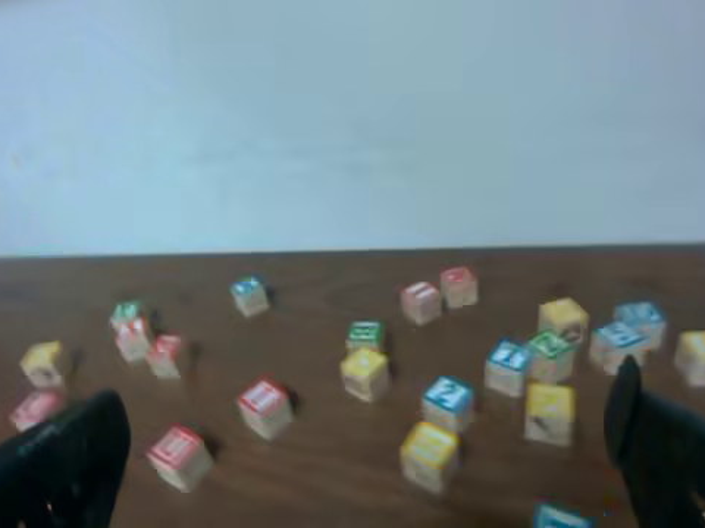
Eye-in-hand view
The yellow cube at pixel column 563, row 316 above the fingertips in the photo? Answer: yes
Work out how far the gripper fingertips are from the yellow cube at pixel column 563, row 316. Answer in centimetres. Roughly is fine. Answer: 38 centimetres
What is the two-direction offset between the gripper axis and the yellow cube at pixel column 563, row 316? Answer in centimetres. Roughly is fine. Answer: 18 centimetres right, 15 centimetres down
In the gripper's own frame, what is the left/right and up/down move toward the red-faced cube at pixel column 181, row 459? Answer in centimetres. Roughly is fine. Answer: 14 centimetres left, 21 centimetres down
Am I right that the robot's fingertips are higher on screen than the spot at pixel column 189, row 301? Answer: no
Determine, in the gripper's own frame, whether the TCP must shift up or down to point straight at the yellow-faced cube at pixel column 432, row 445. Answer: down
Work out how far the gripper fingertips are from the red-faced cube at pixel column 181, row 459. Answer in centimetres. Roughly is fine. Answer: 31 centimetres
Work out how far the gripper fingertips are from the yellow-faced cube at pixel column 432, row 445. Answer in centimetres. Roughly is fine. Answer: 26 centimetres
